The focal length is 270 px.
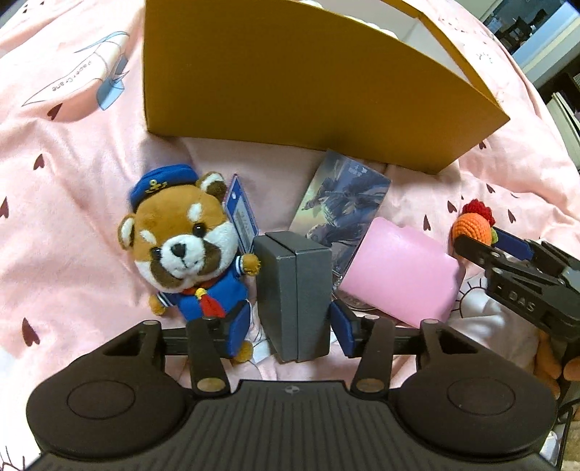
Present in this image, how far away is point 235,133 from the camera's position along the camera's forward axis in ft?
0.60

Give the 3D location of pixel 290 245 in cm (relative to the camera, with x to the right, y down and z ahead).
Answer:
(0.0, 0.2, 14.9)

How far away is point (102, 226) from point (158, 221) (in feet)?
0.17

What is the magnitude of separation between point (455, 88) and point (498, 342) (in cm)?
19.9

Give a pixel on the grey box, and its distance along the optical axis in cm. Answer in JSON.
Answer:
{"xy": [295, 294], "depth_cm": 13.8}

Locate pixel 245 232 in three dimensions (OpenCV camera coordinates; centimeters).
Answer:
(-3.1, -0.7, 18.2)

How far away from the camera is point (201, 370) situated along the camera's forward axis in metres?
0.07

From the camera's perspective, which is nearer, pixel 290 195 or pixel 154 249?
pixel 154 249

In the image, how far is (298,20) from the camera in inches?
4.08

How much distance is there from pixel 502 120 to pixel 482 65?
1.388 feet

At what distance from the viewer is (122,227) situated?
13.6 cm

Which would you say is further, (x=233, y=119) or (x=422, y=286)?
(x=422, y=286)

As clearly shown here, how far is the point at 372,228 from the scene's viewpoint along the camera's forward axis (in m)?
0.22

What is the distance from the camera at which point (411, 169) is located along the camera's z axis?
253mm

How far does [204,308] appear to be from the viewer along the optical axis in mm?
155

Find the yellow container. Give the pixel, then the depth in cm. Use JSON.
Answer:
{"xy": [290, 79], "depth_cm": 14.3}

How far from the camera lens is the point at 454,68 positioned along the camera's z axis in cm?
21.7

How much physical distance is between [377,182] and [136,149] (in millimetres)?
178

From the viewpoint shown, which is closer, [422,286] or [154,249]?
[154,249]
